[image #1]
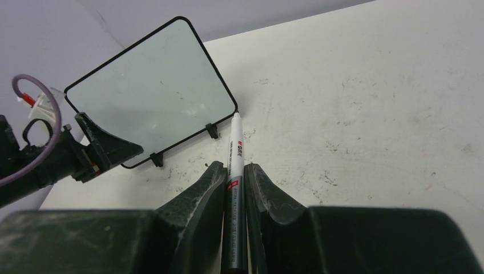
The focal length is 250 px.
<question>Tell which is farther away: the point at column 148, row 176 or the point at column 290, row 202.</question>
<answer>point at column 148, row 176</answer>
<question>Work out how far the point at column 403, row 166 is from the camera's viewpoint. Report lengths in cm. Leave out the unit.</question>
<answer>34.4</answer>
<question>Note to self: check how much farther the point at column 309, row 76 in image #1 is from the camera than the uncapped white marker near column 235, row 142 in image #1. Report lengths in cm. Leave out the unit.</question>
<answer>35.5</answer>
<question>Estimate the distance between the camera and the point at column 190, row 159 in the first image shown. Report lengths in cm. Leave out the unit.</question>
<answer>52.6</answer>
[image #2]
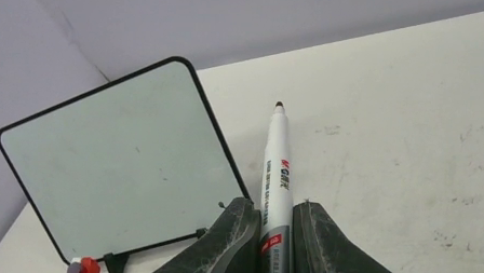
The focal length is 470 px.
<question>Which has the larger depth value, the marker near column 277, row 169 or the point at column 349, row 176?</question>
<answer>point at column 349, row 176</answer>
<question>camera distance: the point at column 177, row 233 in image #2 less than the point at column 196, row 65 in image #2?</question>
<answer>Yes</answer>
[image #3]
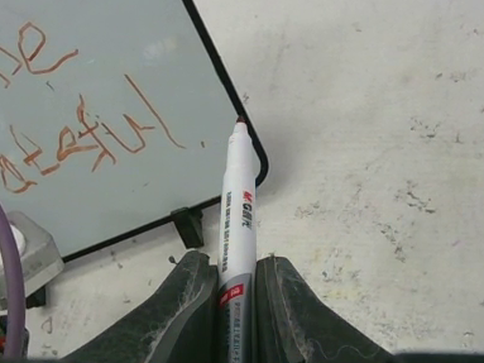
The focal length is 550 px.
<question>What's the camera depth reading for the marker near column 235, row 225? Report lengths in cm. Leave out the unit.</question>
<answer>14.7</answer>
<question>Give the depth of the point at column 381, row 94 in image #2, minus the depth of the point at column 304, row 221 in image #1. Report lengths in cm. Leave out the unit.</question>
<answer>60.1</answer>
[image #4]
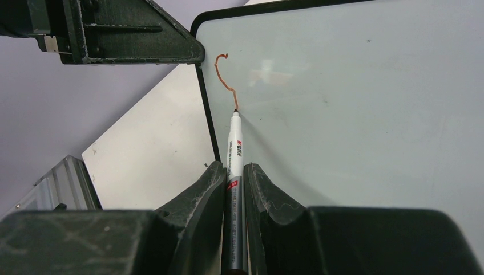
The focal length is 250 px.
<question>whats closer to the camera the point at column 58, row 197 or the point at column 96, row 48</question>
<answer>point at column 96, row 48</answer>
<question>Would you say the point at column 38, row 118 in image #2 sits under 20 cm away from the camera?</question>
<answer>No</answer>
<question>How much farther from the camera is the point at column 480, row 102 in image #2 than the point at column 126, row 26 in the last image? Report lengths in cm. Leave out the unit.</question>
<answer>36.8</answer>
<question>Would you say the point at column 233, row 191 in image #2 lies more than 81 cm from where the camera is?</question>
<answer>No</answer>
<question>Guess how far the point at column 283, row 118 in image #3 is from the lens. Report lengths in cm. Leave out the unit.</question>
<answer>44.8</answer>
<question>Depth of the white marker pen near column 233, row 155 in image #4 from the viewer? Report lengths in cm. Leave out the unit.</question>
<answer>15.0</answer>
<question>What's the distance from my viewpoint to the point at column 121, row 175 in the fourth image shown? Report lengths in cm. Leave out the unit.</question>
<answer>42.8</answer>
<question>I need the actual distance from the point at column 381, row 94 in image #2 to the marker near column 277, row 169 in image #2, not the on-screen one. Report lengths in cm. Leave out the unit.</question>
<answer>51.8</answer>
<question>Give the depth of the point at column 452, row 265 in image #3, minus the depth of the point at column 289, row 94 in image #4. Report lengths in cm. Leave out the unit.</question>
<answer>17.4</answer>
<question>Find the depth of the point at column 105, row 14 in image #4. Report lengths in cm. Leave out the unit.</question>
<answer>16.8</answer>
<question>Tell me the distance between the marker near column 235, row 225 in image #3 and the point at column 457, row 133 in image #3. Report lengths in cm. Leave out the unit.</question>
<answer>28.7</answer>
